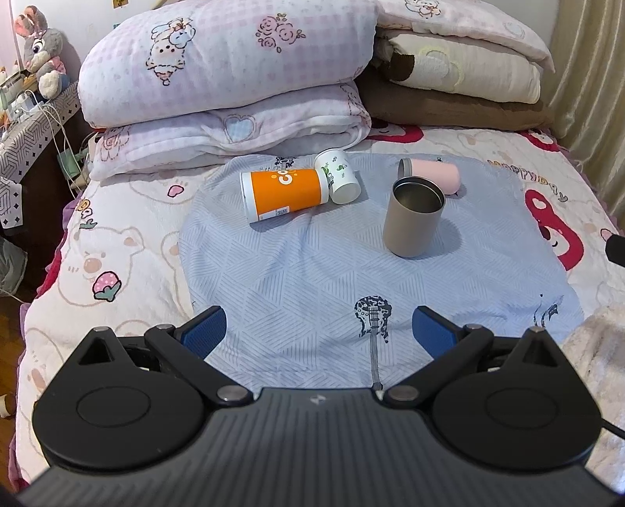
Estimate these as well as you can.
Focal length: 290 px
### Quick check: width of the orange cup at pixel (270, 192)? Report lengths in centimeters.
about 6.8 centimeters

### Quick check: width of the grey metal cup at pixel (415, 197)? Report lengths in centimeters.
about 7.1 centimeters

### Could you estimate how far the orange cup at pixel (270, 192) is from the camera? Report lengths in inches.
about 17.1 inches

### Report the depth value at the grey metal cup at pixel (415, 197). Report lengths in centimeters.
about 39.3 centimeters

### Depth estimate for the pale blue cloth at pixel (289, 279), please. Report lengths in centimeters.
about 40.8 centimeters

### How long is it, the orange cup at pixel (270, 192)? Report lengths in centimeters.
about 13.4 centimeters

